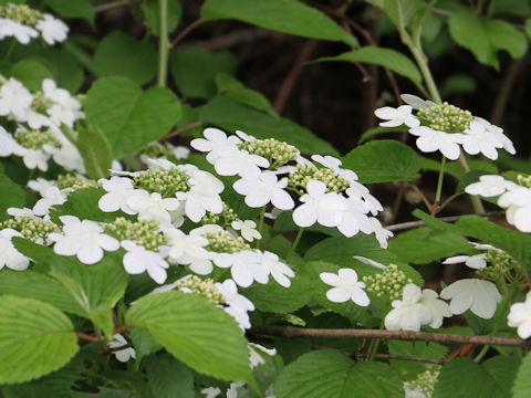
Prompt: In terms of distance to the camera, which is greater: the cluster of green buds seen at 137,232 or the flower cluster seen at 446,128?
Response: The flower cluster

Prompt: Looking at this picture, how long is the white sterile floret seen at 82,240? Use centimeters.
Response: 3.5 cm

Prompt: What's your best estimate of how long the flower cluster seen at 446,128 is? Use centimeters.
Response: 8.5 cm

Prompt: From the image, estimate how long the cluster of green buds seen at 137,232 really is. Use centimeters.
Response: 3.2 cm

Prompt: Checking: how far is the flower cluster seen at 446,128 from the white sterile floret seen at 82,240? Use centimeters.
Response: 23.9 cm

